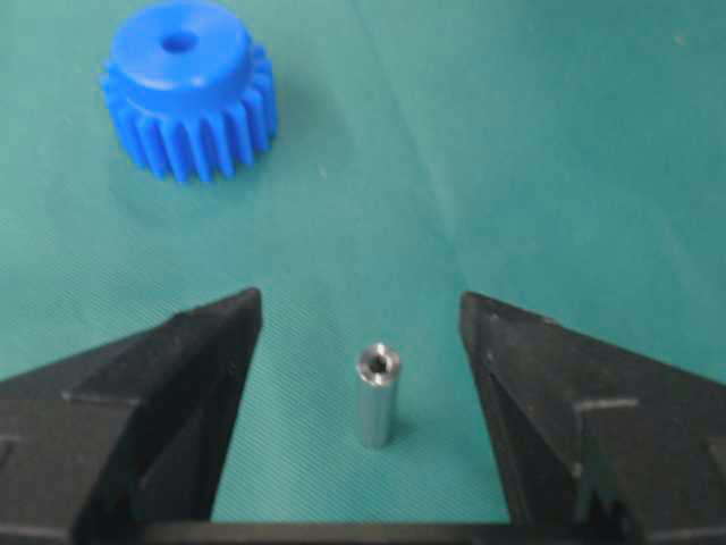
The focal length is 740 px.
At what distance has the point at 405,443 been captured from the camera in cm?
23.3

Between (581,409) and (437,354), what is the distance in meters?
0.15

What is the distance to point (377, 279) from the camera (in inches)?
10.46

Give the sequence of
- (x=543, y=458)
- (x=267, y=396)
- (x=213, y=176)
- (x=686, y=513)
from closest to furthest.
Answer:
(x=686, y=513)
(x=543, y=458)
(x=267, y=396)
(x=213, y=176)

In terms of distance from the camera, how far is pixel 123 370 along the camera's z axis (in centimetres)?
10.3

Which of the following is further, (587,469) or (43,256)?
(43,256)

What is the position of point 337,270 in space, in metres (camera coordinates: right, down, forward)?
(-0.008, -0.005, 0.268)

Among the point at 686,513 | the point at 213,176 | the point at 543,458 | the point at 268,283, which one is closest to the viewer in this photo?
the point at 686,513

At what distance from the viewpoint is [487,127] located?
30.8 cm

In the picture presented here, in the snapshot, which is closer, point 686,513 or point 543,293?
point 686,513

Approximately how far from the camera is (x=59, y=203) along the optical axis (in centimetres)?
28.4

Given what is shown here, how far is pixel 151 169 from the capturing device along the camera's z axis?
293mm

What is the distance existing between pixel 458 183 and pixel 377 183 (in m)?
0.03

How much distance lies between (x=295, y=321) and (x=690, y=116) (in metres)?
0.19

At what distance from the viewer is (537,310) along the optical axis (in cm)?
25.9

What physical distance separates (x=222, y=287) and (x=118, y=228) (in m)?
0.05

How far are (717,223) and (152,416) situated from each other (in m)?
0.25

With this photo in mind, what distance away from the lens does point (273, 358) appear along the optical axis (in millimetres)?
248

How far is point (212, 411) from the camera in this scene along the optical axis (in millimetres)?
136

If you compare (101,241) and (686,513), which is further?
(101,241)

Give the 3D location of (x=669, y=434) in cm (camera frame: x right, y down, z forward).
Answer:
(3.7, 1.8, 8.7)

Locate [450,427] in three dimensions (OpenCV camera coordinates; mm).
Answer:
(30, 46, 236)

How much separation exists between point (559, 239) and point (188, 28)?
0.16 m
